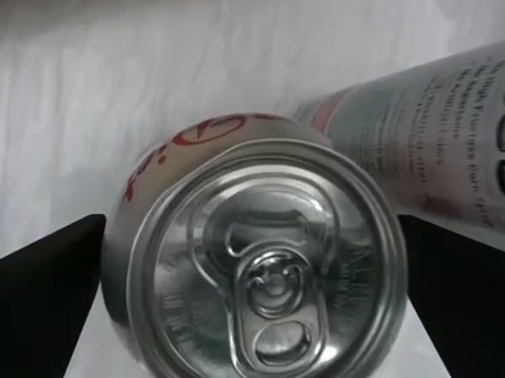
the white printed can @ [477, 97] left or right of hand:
right
